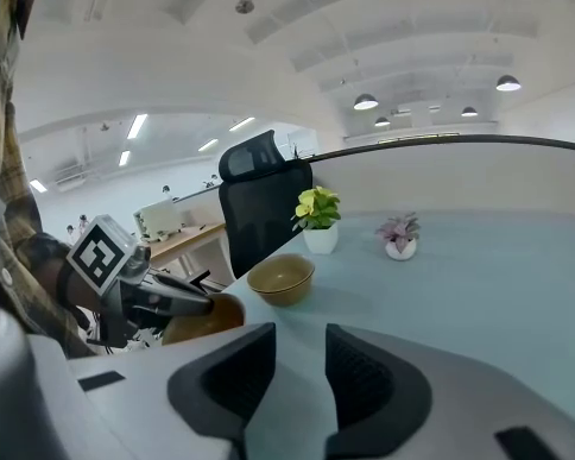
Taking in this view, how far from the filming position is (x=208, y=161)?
17.163 feet

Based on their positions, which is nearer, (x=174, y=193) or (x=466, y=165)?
(x=466, y=165)

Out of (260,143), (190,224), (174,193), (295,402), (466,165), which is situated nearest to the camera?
(295,402)

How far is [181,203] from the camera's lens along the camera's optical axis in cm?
148.9

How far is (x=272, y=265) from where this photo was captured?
0.349 m

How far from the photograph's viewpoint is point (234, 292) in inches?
14.18

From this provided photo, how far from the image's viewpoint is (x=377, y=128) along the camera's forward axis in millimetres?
4678

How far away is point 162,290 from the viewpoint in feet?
0.640

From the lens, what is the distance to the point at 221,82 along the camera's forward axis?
2268 millimetres

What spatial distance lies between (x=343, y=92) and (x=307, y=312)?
18.076 ft

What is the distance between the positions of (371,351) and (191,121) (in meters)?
5.244

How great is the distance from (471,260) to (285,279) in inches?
14.47

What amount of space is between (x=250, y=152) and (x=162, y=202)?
0.891 meters

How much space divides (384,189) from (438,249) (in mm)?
348

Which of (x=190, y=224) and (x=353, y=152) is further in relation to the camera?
(x=190, y=224)

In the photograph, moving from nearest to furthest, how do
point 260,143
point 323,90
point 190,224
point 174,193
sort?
point 260,143
point 190,224
point 323,90
point 174,193

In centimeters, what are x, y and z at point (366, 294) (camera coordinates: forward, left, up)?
(26.1, -12.6, -10.4)

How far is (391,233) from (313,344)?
0.791ft

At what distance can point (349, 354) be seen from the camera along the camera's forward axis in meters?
0.076

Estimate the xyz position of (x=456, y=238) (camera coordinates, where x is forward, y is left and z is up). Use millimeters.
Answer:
(320, -400, -16)

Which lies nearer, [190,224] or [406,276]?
[406,276]

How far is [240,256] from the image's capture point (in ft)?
2.881

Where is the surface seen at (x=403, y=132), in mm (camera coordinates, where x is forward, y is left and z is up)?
(4294, -3329, 2926)
